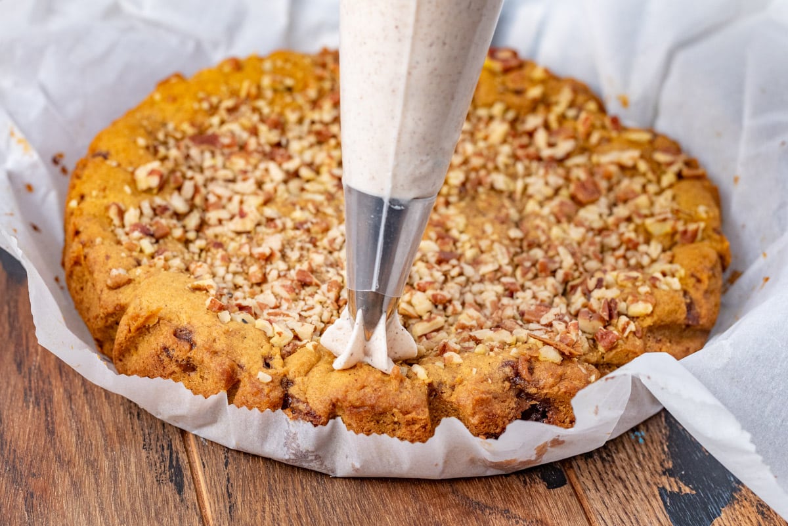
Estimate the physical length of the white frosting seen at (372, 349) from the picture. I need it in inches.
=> Roughly 1.2 inches.
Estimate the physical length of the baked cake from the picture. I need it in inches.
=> Roughly 9.2 inches.
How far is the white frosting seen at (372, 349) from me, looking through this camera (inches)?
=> Estimated at 15.2 inches.
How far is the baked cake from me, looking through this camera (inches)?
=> The camera is 16.9 inches from the baked cake.
